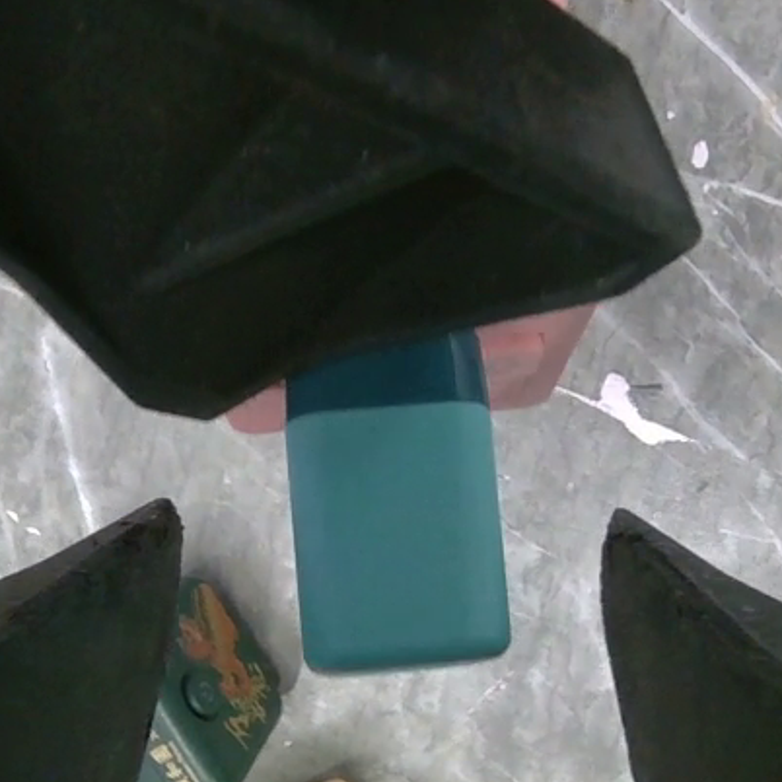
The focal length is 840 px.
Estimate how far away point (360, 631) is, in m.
0.104
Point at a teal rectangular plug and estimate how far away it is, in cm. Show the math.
Location: (401, 574)
Edges: (292, 513), (499, 494)
Size in pixels = sqrt((499 - 292)^2 + (513 - 494)^2) = 208 px
Real size ≈ 2.7 cm
Depth = focal length * real size / size in pixels = 840 * 2.7 / 208 = 10.9 cm
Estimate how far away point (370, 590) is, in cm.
10.5
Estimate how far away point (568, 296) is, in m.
0.072
